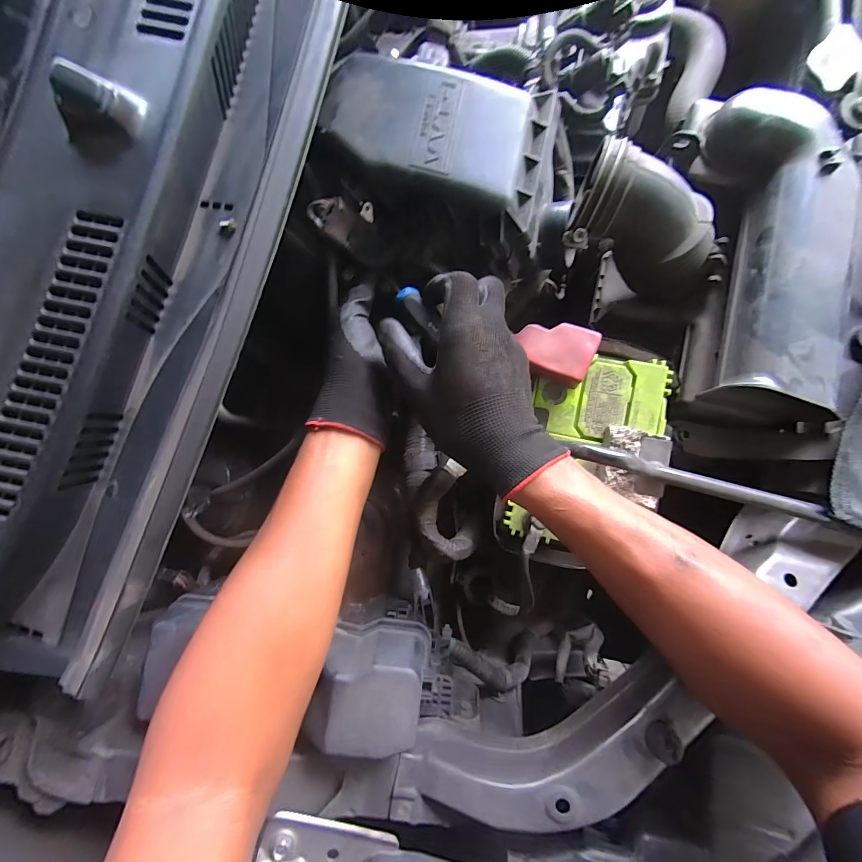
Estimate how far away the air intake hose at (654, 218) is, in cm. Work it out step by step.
Endpoints: (587, 175), (718, 275)
True span ~ 15.4 cm
Span in the image = sqrt((718 - 587)**2 + (275 - 175)**2) = 165 px
Focal length ~ 360 px
Distance from the camera = focal length * true span / span in the image = 360 * 15.4 / 165 = 33.6 cm
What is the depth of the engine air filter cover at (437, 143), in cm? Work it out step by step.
Endpoints: (320, 111), (552, 179)
True span ~ 20.9 cm
Span in the image = sqrt((552 - 320)**2 + (179 - 111)**2) = 242 px
Distance from the camera = focal length * true span / span in the image = 360 * 20.9 / 242 = 31.1 cm
